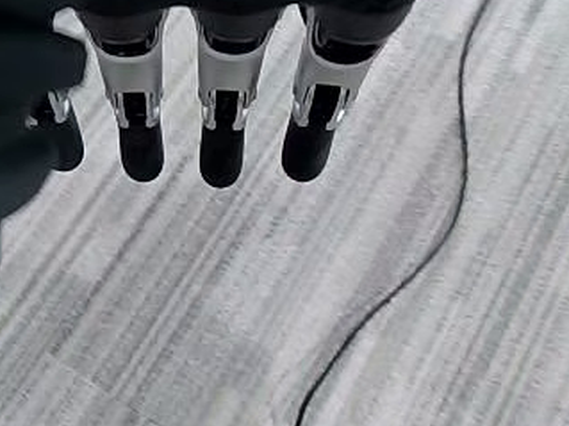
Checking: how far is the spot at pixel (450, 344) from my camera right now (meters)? 0.658 m.
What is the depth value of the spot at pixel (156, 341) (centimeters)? 58.6 cm.
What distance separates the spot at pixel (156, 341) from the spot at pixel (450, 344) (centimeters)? 32.9 cm.
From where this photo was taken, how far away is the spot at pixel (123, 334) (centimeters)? 58.1 cm.
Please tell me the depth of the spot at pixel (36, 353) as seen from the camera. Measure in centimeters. 55.5 cm.
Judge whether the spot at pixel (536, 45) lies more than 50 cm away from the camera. Yes.
